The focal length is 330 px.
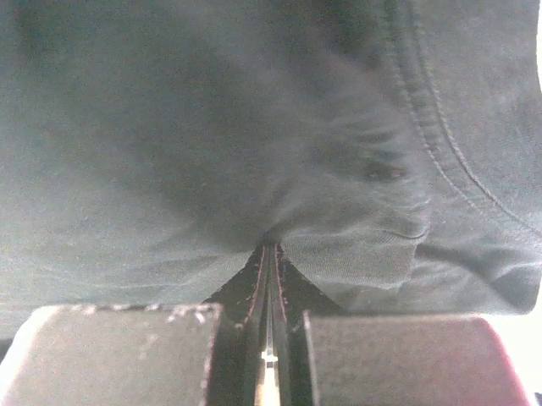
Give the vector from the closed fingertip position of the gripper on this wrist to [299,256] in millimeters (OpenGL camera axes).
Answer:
(14, -5, 0)

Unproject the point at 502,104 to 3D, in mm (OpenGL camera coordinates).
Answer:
(70, 31, -99)

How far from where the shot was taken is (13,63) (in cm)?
7.6

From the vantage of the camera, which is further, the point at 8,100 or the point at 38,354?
the point at 8,100

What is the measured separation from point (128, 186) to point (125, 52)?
0.05 meters

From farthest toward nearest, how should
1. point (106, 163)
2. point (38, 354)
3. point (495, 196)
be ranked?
point (495, 196) > point (106, 163) > point (38, 354)

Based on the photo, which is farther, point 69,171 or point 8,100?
point 69,171

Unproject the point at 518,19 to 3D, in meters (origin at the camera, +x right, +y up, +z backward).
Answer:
(0.057, 0.043, -0.076)

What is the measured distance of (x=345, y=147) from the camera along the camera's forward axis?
0.11 metres

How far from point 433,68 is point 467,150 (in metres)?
0.04

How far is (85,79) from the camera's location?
8.3cm

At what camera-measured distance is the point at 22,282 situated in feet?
0.51

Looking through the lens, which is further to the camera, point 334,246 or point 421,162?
point 334,246

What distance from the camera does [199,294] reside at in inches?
6.77

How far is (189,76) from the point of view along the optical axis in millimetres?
84

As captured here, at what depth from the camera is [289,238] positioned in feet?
0.46

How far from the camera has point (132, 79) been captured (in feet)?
0.28

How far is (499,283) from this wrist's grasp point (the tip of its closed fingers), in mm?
143

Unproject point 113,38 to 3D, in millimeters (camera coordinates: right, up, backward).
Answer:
(-36, 39, -74)

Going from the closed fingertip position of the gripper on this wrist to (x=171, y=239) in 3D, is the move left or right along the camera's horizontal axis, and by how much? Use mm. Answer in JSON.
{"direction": "left", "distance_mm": 40}

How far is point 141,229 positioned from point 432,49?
0.11 metres

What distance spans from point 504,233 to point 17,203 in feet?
0.66

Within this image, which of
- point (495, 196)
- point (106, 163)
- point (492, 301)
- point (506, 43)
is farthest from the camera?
point (492, 301)

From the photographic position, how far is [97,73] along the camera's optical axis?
8.2 cm

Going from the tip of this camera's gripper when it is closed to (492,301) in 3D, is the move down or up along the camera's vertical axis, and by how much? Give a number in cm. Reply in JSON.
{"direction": "down", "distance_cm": 4.2}

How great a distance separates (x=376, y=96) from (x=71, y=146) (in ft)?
0.30

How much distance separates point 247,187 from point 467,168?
0.08m
